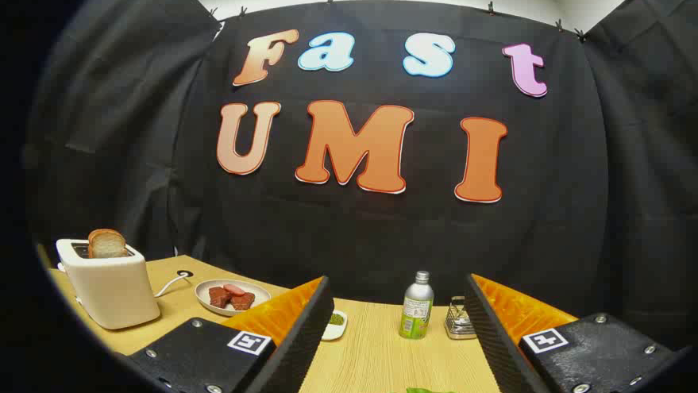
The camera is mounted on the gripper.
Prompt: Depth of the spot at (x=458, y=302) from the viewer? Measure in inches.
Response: 23.0 inches.

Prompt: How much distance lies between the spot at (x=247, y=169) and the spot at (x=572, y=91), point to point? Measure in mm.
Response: 1308 millimeters.

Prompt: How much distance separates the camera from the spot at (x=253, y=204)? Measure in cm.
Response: 94.9 centimeters.

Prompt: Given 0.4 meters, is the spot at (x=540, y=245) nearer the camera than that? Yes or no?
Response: No.

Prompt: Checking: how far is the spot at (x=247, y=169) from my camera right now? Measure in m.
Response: 0.960 meters.

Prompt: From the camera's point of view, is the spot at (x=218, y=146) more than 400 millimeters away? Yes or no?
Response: Yes.

